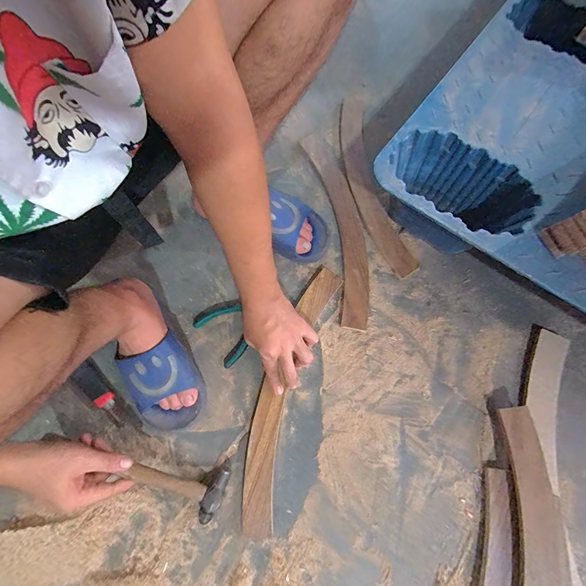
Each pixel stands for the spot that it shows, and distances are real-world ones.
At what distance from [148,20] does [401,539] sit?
0.65 m

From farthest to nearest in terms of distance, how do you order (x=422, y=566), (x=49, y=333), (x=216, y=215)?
(x=422, y=566)
(x=216, y=215)
(x=49, y=333)

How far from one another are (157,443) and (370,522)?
0.36 m

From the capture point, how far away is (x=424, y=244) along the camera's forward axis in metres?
0.58

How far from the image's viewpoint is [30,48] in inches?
7.07

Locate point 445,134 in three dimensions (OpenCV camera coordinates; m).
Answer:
(0.258, -0.267, 0.501)

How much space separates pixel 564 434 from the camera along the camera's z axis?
1.619 ft

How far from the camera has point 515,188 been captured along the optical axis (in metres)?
0.48

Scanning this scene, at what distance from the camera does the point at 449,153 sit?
0.51 metres

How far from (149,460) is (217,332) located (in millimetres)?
237

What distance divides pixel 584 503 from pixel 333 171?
2.325 ft

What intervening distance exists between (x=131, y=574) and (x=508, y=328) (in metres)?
0.73

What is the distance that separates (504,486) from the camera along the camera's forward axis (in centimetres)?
44.9

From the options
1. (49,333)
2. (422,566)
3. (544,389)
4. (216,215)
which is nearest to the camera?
(49,333)

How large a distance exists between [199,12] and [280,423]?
1.669ft

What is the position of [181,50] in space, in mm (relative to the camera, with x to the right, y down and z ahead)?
(-79, -171, 210)

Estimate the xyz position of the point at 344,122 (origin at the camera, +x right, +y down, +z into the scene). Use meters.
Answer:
(0.117, -0.390, 0.679)

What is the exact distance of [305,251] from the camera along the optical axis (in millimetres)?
573

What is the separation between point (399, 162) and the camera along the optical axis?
54.2cm

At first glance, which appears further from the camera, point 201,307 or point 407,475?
point 201,307

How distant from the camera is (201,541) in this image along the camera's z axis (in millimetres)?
457

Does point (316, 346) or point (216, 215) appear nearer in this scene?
point (216, 215)

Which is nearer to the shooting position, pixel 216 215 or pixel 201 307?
pixel 216 215
